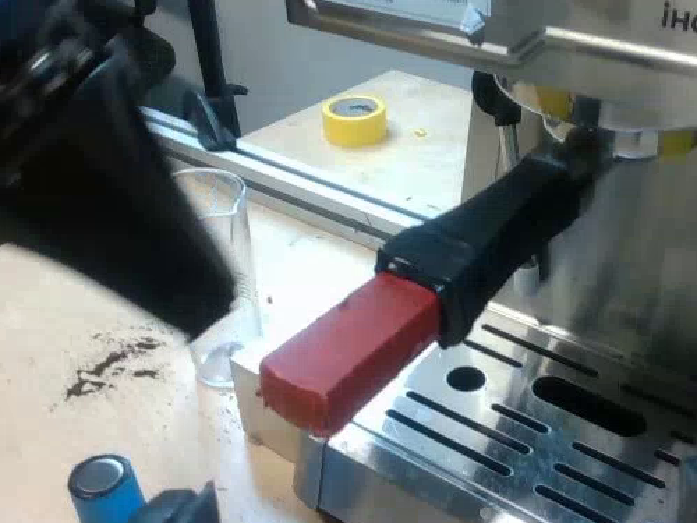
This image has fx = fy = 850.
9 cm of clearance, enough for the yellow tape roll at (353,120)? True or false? True.
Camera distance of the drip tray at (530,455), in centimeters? 36.3 cm.
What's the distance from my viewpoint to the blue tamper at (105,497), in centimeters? 33.3 cm.
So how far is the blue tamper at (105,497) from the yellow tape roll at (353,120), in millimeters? 465 mm.
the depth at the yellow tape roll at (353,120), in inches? 28.4 in.
